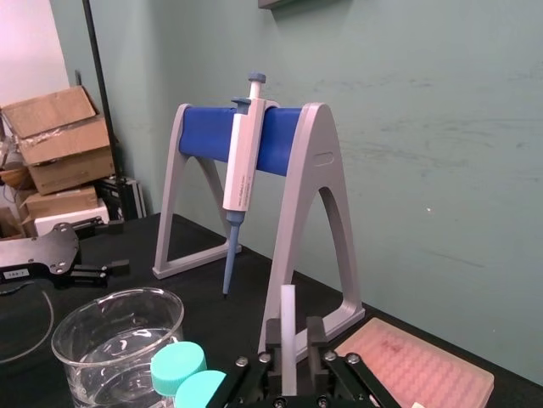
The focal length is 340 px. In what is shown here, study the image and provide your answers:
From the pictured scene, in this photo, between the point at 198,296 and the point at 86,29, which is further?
the point at 86,29

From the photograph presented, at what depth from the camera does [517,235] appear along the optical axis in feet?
1.804

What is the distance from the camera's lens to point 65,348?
0.805 ft

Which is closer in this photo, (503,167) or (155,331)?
(155,331)

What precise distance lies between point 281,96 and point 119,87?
43.79 inches

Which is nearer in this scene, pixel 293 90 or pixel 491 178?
pixel 491 178

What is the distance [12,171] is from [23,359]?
1876 mm

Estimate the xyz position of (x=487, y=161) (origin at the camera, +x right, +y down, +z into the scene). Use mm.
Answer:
(356, -81, 556)

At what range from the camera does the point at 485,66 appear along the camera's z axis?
0.525 meters

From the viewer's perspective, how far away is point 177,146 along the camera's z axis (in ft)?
1.697

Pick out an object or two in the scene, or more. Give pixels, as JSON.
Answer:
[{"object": "rod", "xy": [289, 314]}]

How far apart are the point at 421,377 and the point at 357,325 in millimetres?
143

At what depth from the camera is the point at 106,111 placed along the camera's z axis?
1.089 m

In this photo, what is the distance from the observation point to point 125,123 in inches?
65.34

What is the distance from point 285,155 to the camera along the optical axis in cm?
34.2

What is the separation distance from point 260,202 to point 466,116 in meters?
0.602

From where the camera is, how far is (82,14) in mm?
1737

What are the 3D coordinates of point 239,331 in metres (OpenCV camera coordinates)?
(-0.045, 0.155, 0.423)
